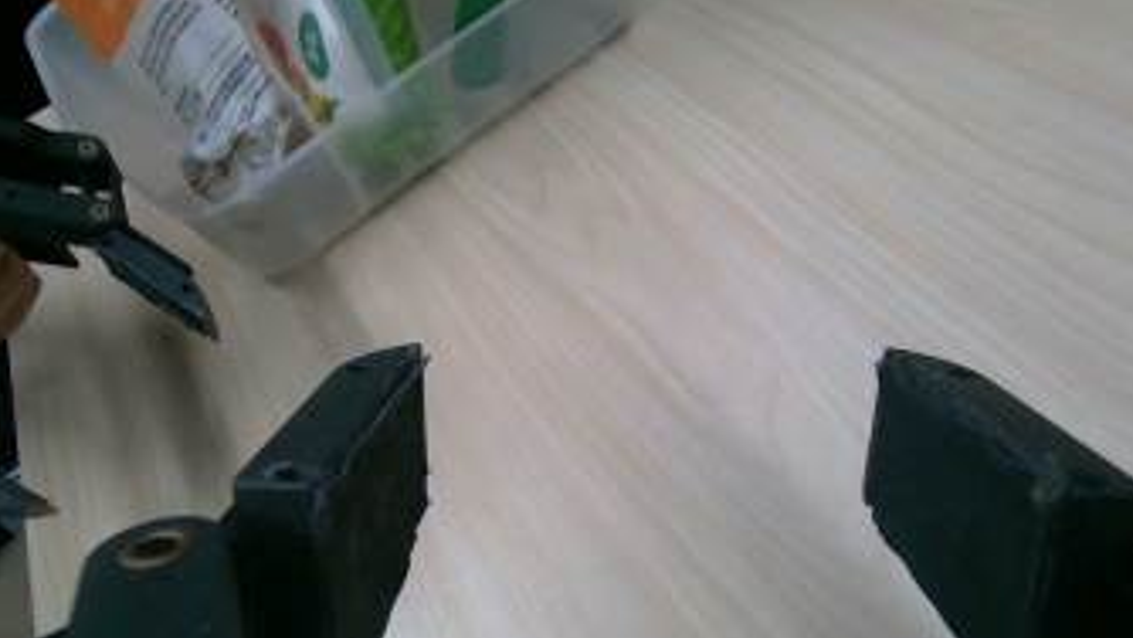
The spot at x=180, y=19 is 91 mm above the work surface.
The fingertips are 110 mm off the work surface.
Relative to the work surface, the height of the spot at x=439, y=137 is 18 mm.
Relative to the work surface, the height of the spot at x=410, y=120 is 34 mm.
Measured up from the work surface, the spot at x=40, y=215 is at 97 mm.
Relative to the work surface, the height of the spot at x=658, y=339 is 0 mm.
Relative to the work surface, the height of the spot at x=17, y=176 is 101 mm.
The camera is 204 mm above the work surface.
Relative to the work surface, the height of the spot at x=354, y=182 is 25 mm.
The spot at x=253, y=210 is 43 mm above the work surface.
